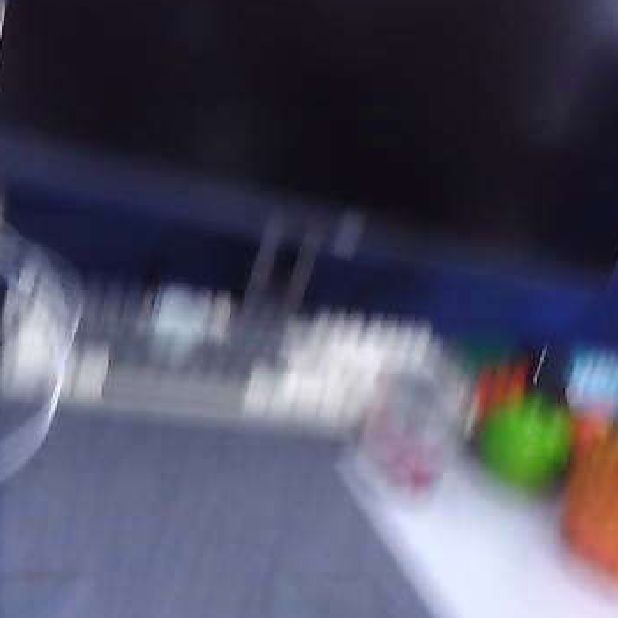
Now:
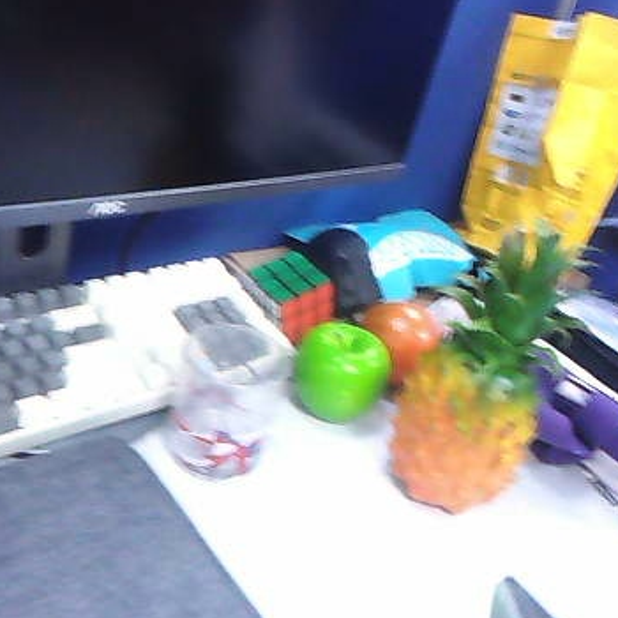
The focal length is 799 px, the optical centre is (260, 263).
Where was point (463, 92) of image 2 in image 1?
out of view
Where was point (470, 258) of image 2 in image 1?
out of view
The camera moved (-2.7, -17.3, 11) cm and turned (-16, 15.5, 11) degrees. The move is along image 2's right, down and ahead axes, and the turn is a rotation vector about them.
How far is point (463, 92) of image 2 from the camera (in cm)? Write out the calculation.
Match in image 1: out of view, so can't triangulate
Estimated depth ≈ 92.3 cm
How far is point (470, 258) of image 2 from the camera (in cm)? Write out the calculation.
Match in image 1: out of view, so can't triangulate
Estimated depth ≈ 85.2 cm
